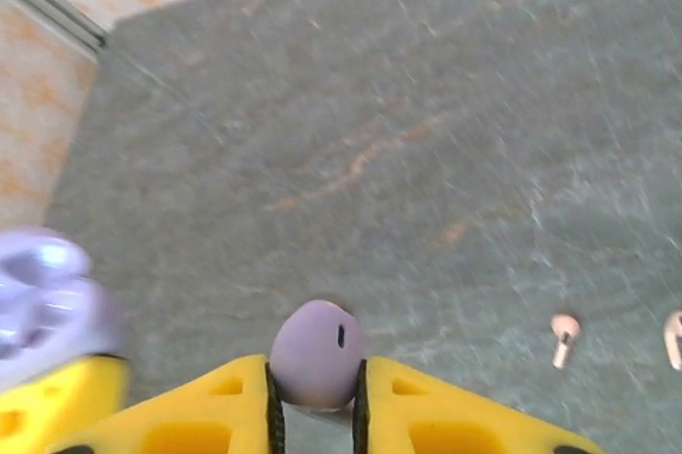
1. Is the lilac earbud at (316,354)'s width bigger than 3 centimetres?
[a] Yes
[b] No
[b] No
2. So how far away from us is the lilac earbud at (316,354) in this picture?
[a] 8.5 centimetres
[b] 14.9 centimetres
[a] 8.5 centimetres
